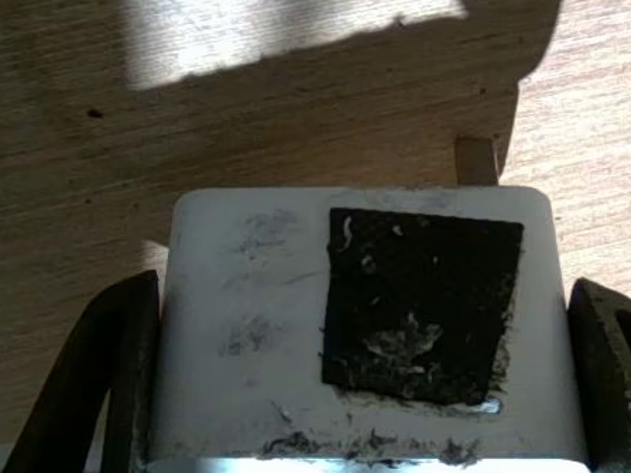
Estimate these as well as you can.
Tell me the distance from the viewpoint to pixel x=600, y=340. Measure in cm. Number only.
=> 11.2
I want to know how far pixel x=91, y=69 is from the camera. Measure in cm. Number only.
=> 14.2
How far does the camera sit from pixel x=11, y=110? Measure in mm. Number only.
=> 144
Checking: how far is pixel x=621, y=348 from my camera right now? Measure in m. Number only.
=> 0.109
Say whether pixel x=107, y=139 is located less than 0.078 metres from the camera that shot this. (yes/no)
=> no
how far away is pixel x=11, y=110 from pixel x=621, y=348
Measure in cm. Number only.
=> 9.6
